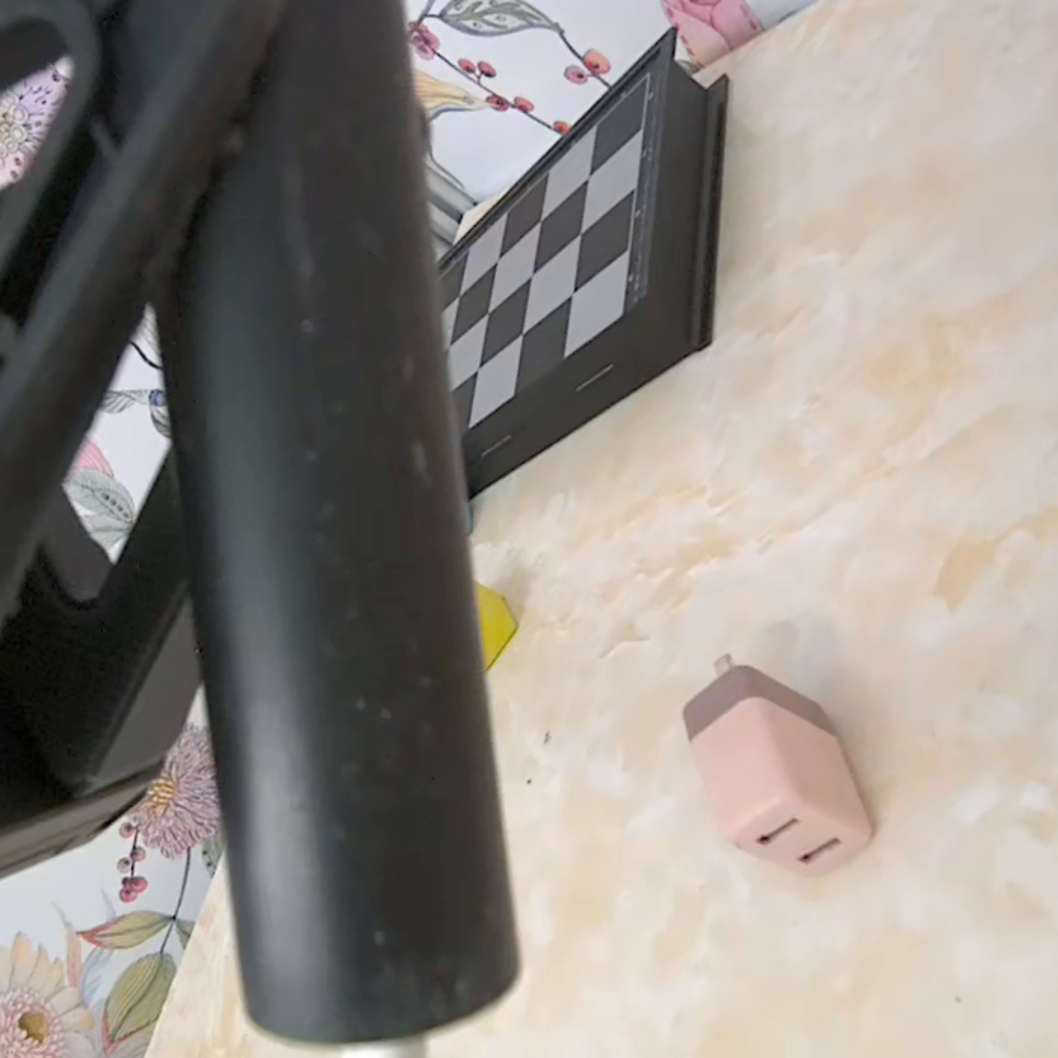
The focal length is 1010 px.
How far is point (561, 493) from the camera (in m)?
0.483
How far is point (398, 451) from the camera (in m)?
0.068
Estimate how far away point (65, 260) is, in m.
0.066
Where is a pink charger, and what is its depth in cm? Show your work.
Location: (780, 773)
Opposite edges: (706, 793), (843, 745)
Size in the image = √((843 - 706)² + (793 - 745)²) = 145 px
Physical size ≈ 3.9 cm
Depth = focal length × physical size / size in the image = 1010 × 3.9 / 145 = 27.2 cm
